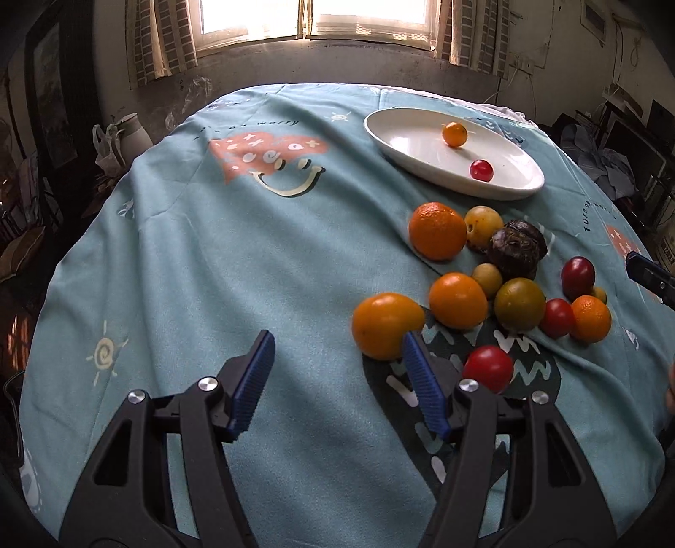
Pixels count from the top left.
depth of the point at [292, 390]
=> It's 12.6 centimetres away.
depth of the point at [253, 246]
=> It's 19.0 centimetres away.
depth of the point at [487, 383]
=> It's 11.3 centimetres away.
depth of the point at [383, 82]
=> It's 90.7 centimetres away.
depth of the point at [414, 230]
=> It's 18.3 centimetres away.
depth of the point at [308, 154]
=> It's 26.9 centimetres away.
